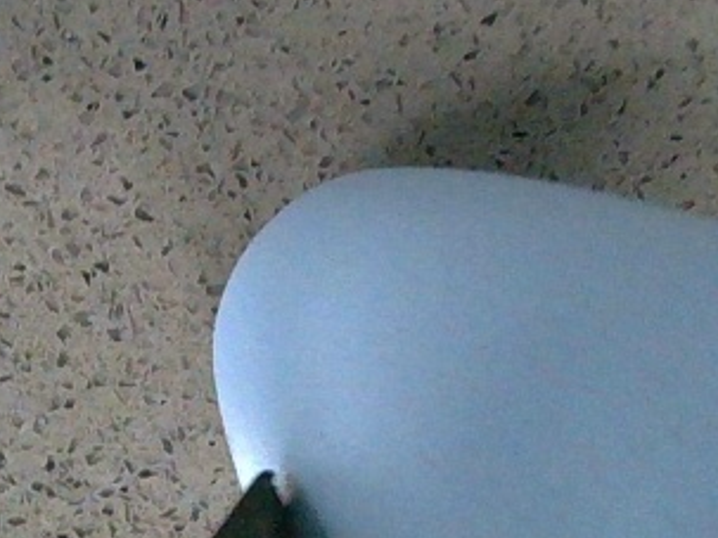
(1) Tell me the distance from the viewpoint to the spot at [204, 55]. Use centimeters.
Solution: 16.6cm
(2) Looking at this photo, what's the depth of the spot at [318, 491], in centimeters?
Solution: 9.0cm
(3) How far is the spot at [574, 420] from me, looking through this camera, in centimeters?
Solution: 7.8cm
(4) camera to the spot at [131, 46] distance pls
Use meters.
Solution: 0.164m
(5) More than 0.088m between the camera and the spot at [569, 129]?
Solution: Yes
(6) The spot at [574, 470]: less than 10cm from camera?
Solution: Yes
